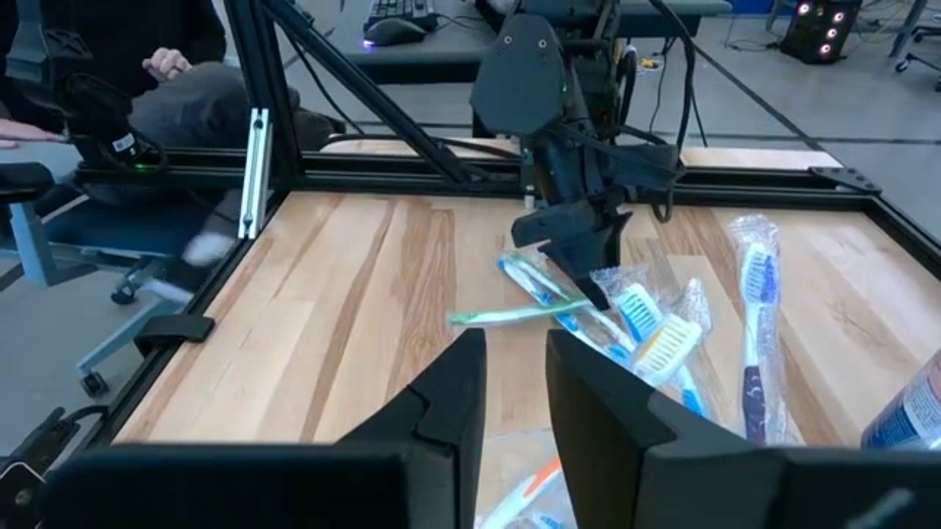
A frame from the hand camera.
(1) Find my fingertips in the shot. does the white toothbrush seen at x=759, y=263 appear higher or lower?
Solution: higher
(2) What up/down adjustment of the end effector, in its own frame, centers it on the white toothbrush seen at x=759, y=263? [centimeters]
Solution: 2.6 down
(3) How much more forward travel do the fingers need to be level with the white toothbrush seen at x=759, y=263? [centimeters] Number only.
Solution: 12.5
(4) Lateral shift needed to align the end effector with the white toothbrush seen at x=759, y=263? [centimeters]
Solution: 13.3 to the right
